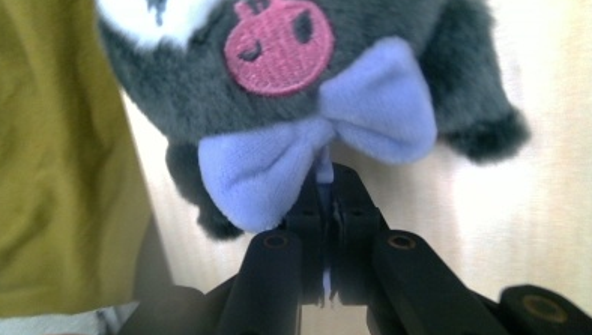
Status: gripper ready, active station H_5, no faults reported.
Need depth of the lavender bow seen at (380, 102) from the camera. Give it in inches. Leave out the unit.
2.5
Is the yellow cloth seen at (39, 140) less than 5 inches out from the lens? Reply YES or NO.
NO
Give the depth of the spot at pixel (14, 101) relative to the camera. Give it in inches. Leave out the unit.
6.8
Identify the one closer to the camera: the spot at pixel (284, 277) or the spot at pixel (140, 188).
spot at pixel (284, 277)
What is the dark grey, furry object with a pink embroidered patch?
A plush toy
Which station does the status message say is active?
H_5
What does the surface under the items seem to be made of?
Light wood or wood-look material
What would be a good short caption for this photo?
Gripper at a plush toy's bow
